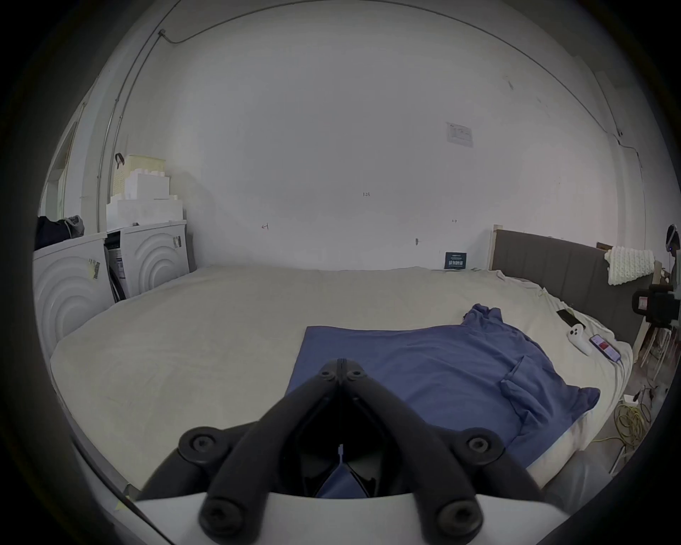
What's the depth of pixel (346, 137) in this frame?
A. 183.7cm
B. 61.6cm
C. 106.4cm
C
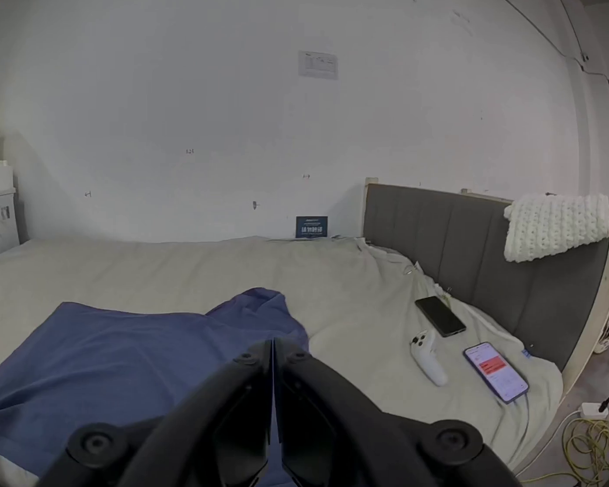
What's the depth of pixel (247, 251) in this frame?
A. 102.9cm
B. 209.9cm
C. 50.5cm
A
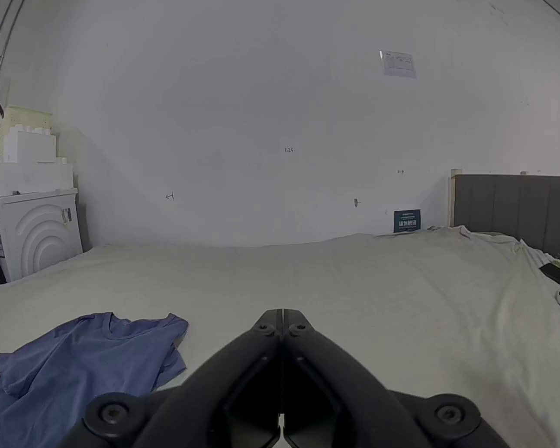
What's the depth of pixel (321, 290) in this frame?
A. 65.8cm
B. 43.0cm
A
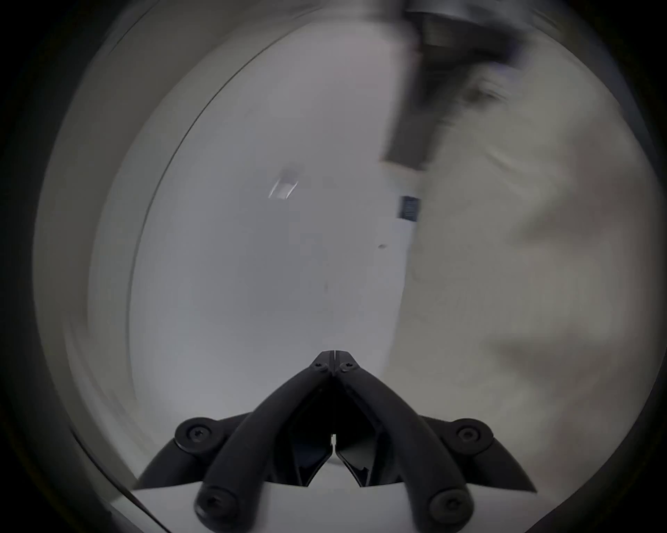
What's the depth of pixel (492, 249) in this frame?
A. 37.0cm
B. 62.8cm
A
